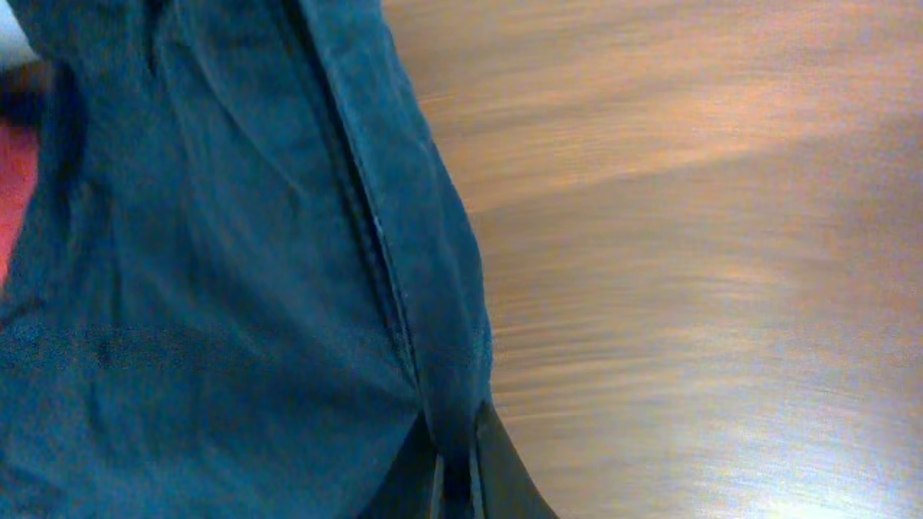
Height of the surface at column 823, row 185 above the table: 0 millimetres
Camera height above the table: 230 millimetres
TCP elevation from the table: 135 millimetres
